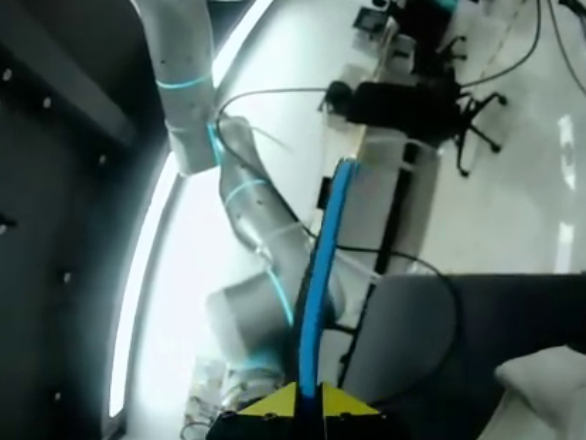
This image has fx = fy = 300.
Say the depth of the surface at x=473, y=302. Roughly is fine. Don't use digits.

thirty-three centimetres

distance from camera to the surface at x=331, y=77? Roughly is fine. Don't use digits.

three hundred thirty-nine centimetres

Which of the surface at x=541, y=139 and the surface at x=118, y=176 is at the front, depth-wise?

the surface at x=541, y=139

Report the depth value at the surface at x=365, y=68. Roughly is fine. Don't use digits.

three hundred forty centimetres

